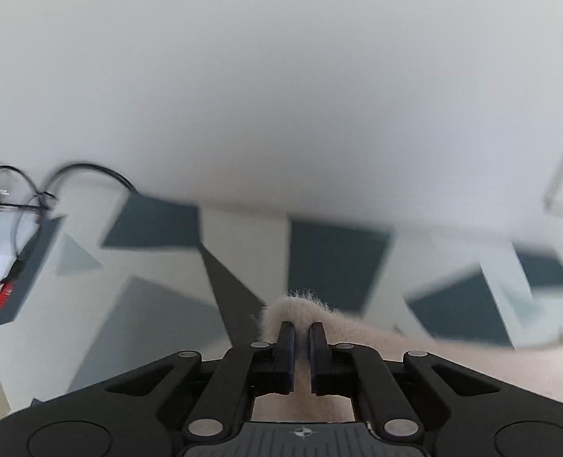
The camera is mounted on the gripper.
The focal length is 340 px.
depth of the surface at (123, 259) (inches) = 12
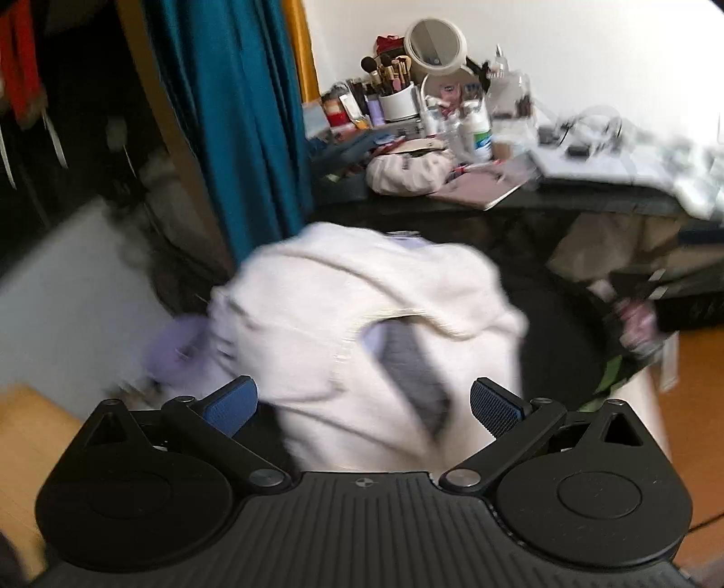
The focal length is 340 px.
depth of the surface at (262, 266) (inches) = 16
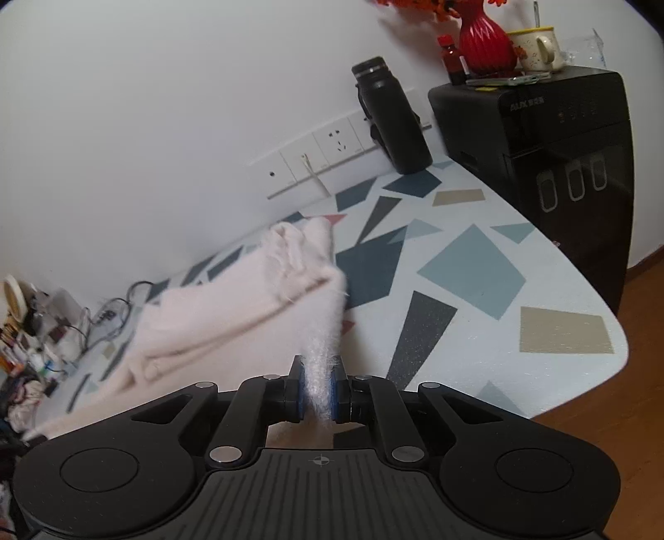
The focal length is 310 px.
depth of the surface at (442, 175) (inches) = 20
